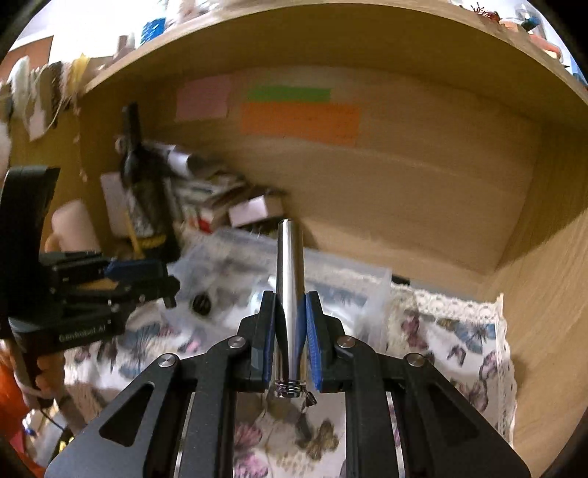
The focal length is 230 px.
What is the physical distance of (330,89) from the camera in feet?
0.920

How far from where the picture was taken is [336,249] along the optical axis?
0.422 meters

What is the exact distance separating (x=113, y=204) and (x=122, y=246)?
102 millimetres

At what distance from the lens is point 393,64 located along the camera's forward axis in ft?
0.719

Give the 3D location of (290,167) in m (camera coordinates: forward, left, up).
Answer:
(0.378, -0.004, 0.131)

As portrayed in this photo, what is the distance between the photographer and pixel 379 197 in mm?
341

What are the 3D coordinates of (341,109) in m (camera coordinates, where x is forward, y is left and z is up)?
(0.293, -0.081, 0.202)

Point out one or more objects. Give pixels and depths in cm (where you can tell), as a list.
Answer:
- butterfly cloth (459, 342): 23.9 cm
- silver metal tube (289, 279): 11.8 cm
- pale mug (72, 228)

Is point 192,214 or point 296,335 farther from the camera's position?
point 192,214

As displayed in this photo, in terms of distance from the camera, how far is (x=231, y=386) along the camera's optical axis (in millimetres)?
57

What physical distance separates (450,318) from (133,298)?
0.396 m

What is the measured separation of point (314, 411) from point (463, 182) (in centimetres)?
36.9

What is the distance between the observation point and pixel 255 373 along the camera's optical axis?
0.065 meters

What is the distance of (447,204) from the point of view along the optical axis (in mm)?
293

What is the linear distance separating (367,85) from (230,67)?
0.793 feet

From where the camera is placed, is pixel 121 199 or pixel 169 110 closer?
pixel 121 199

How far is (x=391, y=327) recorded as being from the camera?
0.905 ft

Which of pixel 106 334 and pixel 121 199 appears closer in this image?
pixel 106 334
